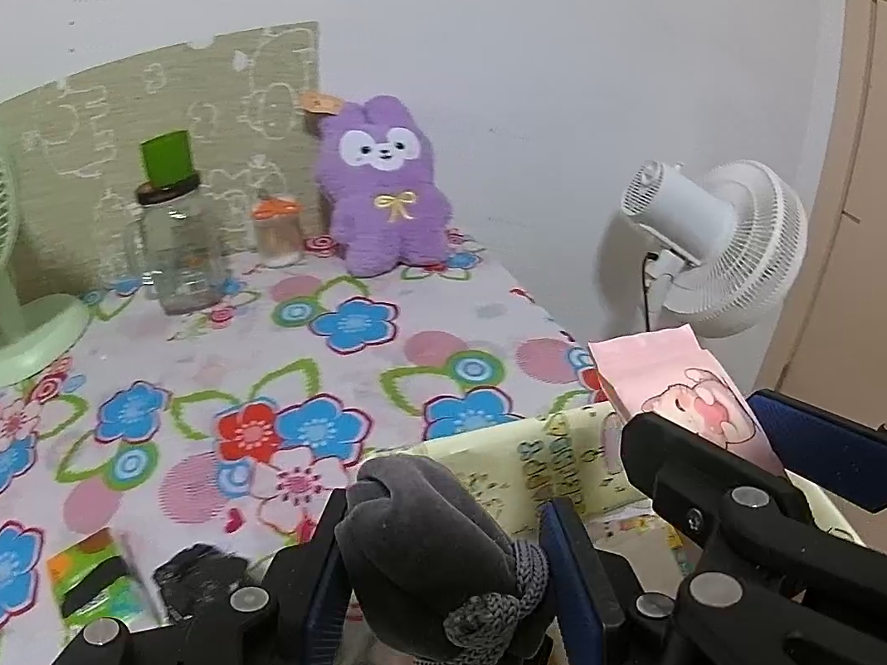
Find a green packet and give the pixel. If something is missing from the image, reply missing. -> (99, 582)
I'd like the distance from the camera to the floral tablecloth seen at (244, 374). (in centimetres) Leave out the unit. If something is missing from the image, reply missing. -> 41.1
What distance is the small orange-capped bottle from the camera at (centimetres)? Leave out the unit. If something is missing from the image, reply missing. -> 54.3
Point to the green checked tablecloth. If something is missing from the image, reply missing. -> missing
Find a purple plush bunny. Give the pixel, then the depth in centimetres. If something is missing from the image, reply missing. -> (385, 183), 51.9 centimeters
